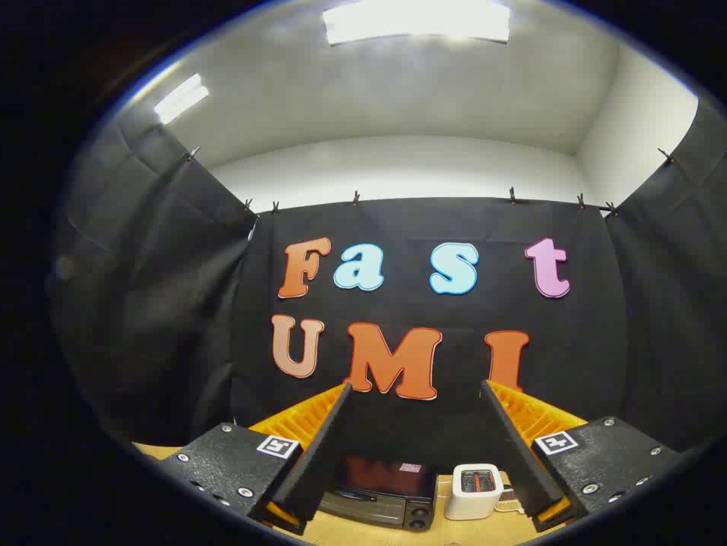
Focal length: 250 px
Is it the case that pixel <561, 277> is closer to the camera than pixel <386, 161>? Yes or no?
Yes
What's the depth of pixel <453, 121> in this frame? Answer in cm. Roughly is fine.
174 centimetres
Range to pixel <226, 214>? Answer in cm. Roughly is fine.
115 centimetres
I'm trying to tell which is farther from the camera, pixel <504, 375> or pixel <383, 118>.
Pixel <383, 118>
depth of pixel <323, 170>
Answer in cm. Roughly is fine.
207 centimetres
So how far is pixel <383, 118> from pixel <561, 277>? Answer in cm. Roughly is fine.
209 centimetres
